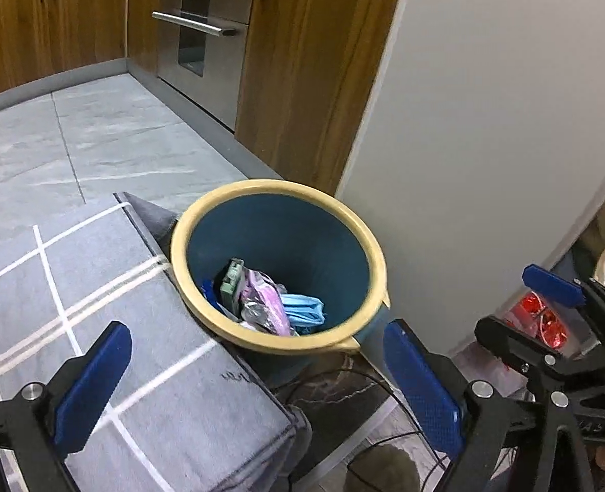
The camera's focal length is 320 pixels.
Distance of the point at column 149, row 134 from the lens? 93.6 cm
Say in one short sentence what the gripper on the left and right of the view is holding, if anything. The gripper is open and isn't holding anything.
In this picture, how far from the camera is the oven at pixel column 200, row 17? 70.4 cm
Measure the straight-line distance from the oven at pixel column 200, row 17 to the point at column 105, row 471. 102.6 cm
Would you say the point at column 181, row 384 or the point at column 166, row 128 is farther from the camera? the point at column 166, row 128
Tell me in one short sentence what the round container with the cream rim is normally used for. It is normally used for collecting trash.
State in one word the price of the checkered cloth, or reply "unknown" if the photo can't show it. Unknown
